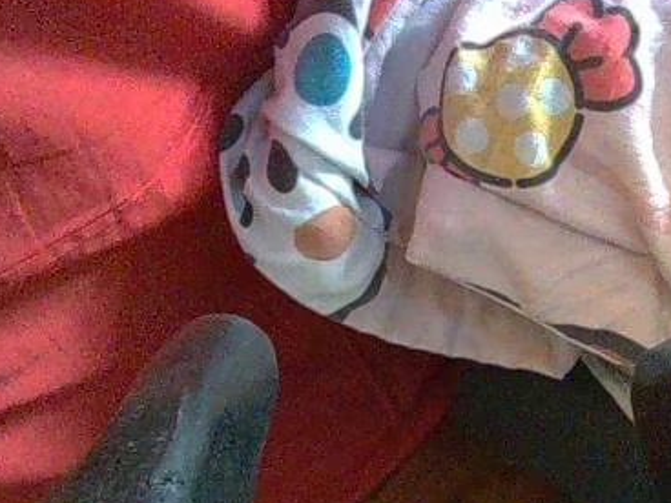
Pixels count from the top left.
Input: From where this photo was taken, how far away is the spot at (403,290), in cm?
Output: 36.0 centimeters
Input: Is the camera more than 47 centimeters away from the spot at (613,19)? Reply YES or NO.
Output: NO
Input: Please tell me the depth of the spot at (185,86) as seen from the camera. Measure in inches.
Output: 11.8 inches
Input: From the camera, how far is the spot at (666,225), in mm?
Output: 293 millimeters
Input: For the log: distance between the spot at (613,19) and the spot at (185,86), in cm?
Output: 17.5 centimeters
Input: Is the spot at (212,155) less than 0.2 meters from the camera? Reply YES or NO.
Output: NO
